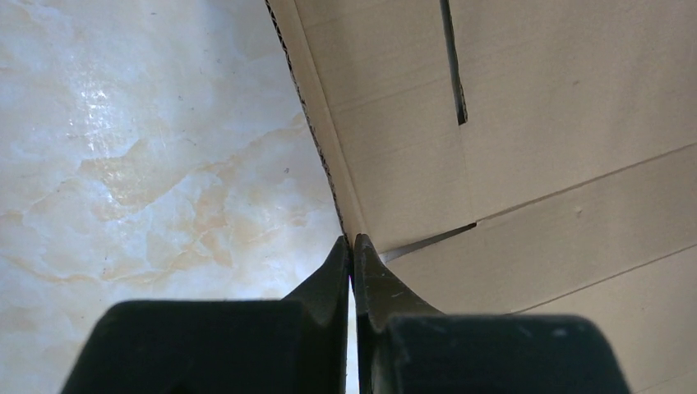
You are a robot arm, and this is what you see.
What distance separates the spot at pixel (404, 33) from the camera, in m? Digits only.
0.163
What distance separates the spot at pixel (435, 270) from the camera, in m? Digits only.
0.211
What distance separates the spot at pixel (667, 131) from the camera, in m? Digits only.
0.208
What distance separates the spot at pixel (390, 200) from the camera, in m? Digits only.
0.191
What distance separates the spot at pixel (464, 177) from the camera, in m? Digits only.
0.194
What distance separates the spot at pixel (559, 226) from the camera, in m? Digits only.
0.217
